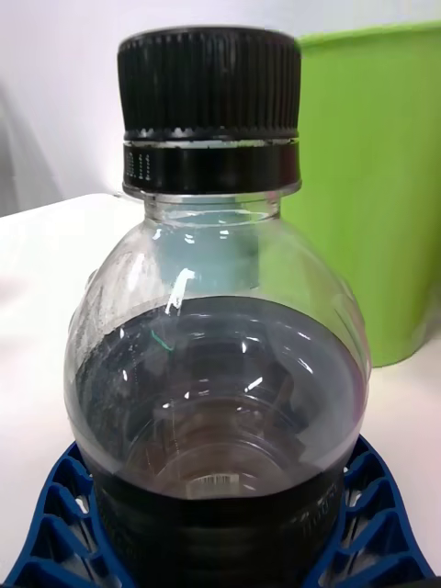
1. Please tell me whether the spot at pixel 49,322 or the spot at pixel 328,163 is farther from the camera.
the spot at pixel 49,322
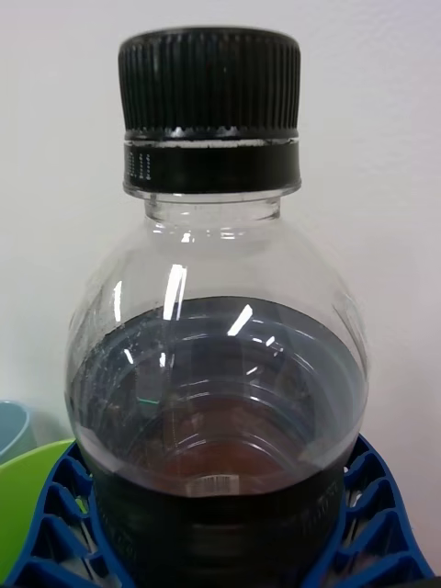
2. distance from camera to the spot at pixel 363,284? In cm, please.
around 26.3 centimeters
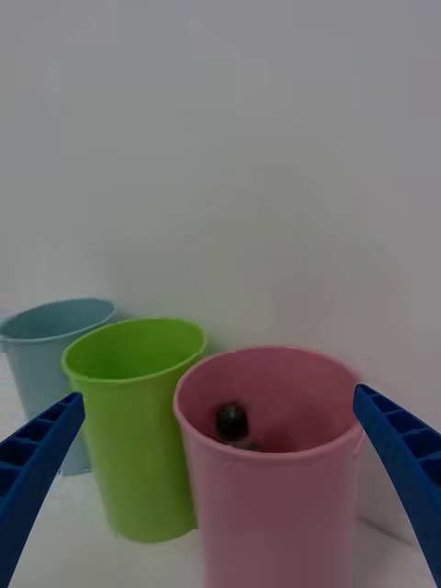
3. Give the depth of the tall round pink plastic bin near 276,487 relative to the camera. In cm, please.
around 24.6 centimeters
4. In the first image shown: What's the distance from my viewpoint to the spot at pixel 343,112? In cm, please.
around 19.3 centimeters
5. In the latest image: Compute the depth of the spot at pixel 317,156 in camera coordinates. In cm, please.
around 33.9 centimeters
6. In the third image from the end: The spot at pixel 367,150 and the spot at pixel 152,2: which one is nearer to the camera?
the spot at pixel 367,150
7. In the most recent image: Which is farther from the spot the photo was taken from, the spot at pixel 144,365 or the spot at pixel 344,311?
the spot at pixel 144,365
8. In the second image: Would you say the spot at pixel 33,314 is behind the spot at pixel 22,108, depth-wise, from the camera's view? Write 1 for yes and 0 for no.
1
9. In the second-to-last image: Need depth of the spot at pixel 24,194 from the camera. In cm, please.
around 32.9 centimeters
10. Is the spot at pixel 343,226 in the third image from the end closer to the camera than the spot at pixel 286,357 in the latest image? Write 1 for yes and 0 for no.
1
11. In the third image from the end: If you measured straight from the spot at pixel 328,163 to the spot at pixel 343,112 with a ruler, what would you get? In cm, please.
around 2.8 centimeters
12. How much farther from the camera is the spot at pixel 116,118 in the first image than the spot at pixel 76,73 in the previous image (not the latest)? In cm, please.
39.8 centimeters
